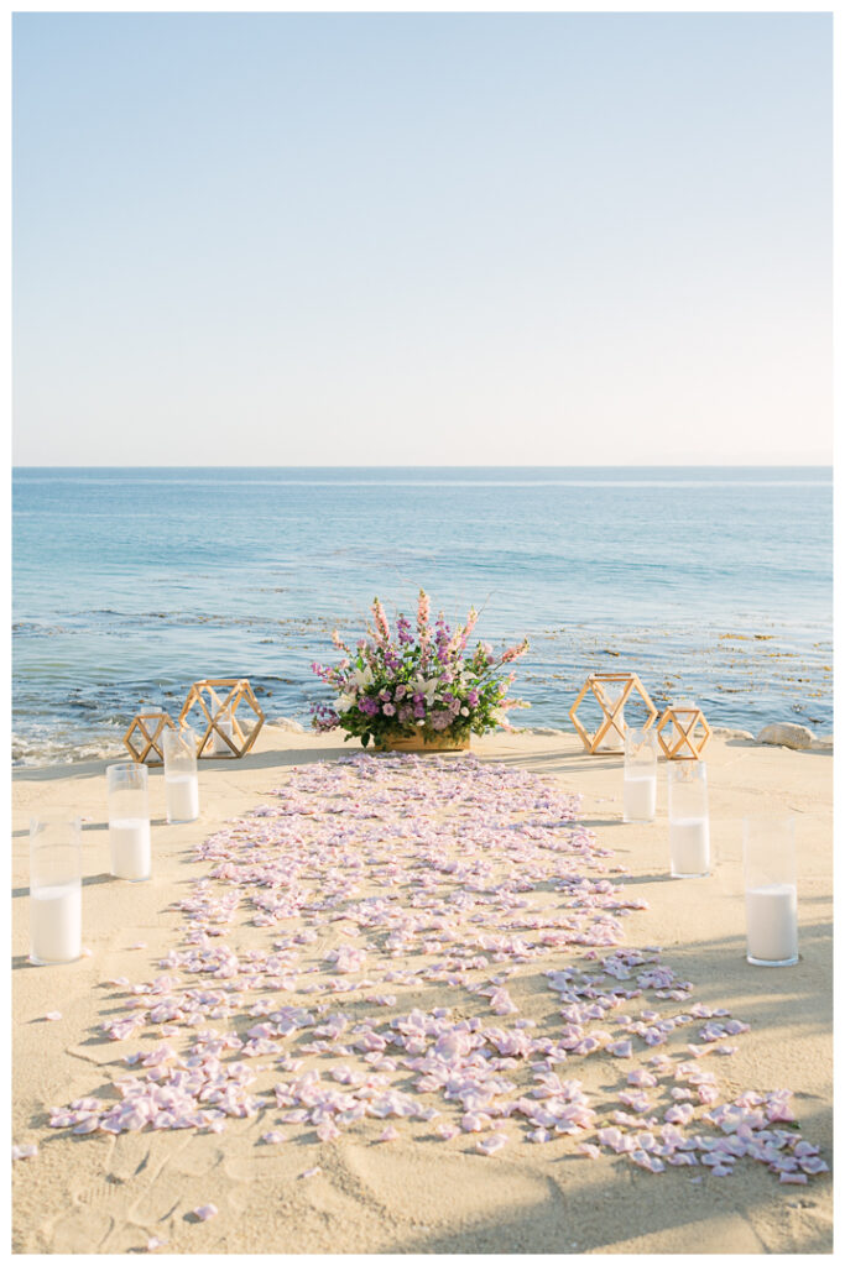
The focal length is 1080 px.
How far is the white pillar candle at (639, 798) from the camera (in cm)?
779.7
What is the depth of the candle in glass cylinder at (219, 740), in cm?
1053.9
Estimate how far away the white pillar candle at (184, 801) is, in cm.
793.0
